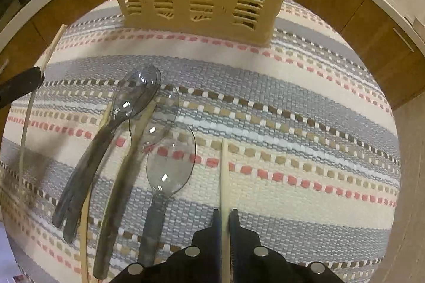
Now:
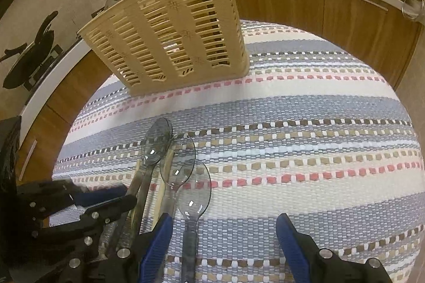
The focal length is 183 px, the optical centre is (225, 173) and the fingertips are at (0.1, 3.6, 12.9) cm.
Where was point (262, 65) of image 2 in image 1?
[285, 44]
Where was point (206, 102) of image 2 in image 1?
[211, 59]
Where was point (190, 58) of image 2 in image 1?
[213, 5]
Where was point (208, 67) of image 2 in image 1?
[227, 22]
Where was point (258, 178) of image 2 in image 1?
[248, 167]
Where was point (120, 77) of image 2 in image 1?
[121, 1]
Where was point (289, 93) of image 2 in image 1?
[305, 86]
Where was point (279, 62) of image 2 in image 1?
[303, 49]
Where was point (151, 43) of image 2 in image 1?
out of view
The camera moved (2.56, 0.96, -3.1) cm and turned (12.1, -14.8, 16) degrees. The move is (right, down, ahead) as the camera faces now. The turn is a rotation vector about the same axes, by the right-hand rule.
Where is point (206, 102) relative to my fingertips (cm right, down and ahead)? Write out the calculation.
Match in image 1: (211, 59)
Lens distortion: too large to triangulate
Estimated depth ≈ 20.5 cm
Right of the camera ≈ -2.2 cm
Down from the camera ≈ -8.4 cm
From the fingertips = (right, down, depth) - fingertips = (-2.2, -8.4, 20.5) - (0.1, 3.6, 12.9) = (-2.3, -12.0, 7.6) cm
If I closed now, would that point be between the fingertips? no
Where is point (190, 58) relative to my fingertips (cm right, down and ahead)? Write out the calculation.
Match in image 1: (213, 5)
Lens distortion: too large to triangulate
Estimated depth ≈ 18.1 cm
Right of the camera ≈ -4.1 cm
Down from the camera ≈ -13.4 cm
From the fingertips = (right, down, depth) - fingertips = (-4.1, -13.4, 18.1) - (0.1, 3.6, 12.9) = (-4.2, -17.0, 5.2) cm
If I closed now, would that point be between the fingertips? no
